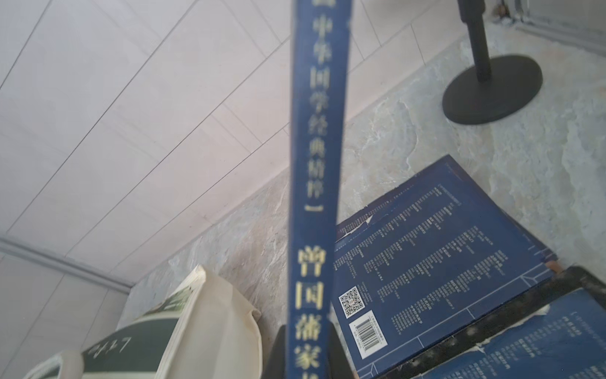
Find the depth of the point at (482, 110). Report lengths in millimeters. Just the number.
339
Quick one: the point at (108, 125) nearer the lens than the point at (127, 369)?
No.
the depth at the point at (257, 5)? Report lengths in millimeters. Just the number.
422
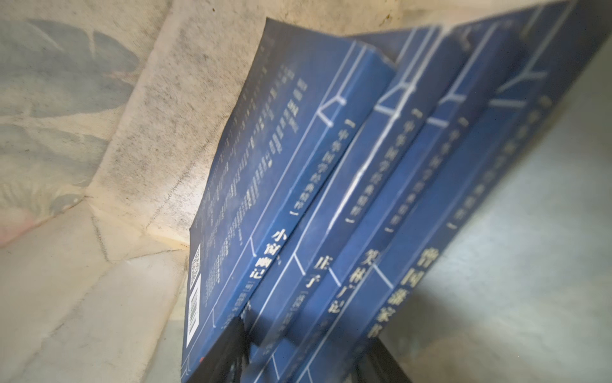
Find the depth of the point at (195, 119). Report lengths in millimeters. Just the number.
191
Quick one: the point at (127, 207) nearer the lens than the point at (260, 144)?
No.
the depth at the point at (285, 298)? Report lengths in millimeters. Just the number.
72
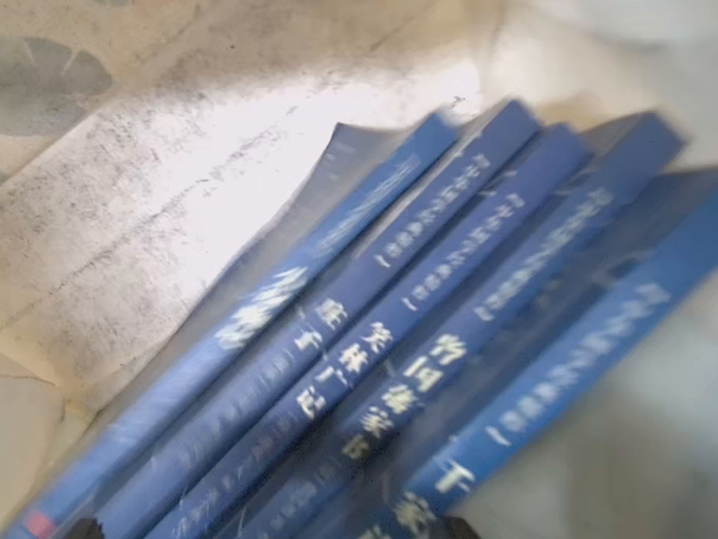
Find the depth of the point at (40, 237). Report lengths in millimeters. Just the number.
203
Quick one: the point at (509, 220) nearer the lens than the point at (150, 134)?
Yes.
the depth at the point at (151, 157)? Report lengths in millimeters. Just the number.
197
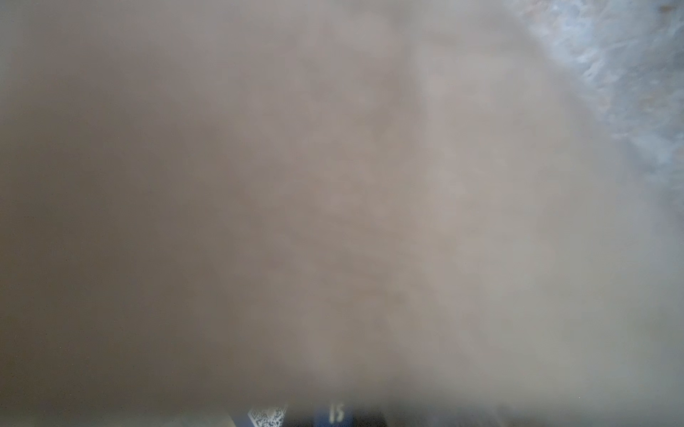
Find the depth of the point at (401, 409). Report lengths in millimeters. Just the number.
98
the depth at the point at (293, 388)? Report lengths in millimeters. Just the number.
99
